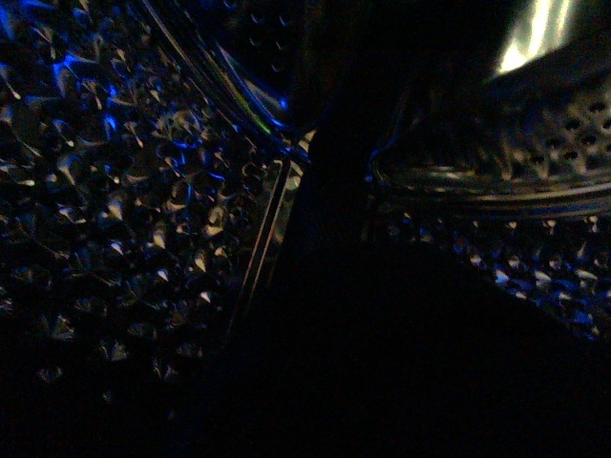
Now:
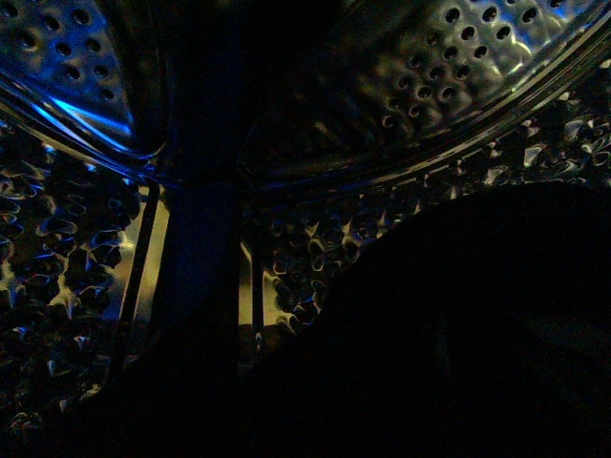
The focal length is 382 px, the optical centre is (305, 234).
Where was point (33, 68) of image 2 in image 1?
[223, 28]
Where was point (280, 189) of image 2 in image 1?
[401, 193]
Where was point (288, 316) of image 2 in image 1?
hidden
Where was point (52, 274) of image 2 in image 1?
[198, 223]
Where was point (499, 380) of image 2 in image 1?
on the gripper
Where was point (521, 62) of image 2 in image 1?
out of view
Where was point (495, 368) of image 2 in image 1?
on the gripper
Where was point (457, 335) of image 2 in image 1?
on the gripper
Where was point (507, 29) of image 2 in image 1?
out of view
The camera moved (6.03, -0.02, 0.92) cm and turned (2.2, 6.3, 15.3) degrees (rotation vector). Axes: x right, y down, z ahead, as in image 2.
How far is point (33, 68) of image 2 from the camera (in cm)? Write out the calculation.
In image 1: (223, 28)
Lens distortion: small
Corrected for the turn = (223, 28) rotated by (-2.2, -6.3, -15.3) degrees = (129, 74)
Parallax in x = 129 - 33 = 96 px
Pixels from centre = 129 - 305 = -176 px
Depth = (focal length * move right - pixels from centre * move ahead) / parallax = (382 * 6.03 - (-176) * 0.92) / 96 = (2303.46 - (-161.92)) / 96 = 2465.38 / 96 = 25.7 cm
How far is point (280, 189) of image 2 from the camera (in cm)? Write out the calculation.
In image 1: (401, 193)
Lens distortion: small
Corrected for the turn = (401, 193) rotated by (-2.2, -6.3, -15.3) degrees = (346, 190)
Parallax in x = 346 - 280 = 66 px
Pixels from centre = 346 - 305 = 41 px
Depth = (focal length * move right - pixels from centre * move ahead) / parallax = (382 * 6.03 - 41 * 0.92) / 66 = (2303.46 - 37.72) / 66 = 2265.74 / 66 = 34.3 cm
